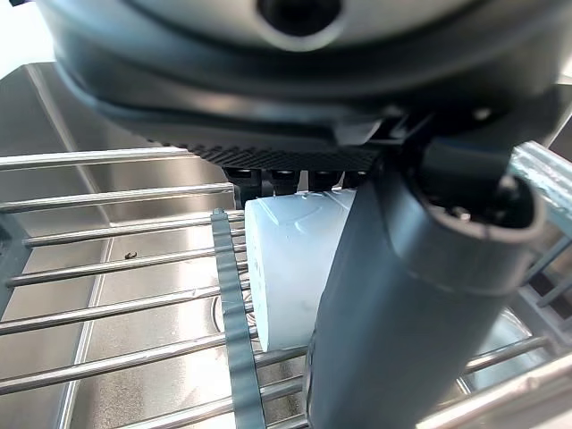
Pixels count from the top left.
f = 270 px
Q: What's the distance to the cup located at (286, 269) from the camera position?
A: 8.8 centimeters.
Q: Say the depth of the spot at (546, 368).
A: 11.0 centimeters.
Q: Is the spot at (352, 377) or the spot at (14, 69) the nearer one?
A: The spot at (352, 377).
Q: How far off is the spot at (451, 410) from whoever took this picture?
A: 10.0 centimeters.
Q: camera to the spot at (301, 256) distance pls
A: 8.9 centimeters.
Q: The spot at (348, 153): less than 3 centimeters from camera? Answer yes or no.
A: No.
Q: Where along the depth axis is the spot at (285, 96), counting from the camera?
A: 4.4 centimeters.
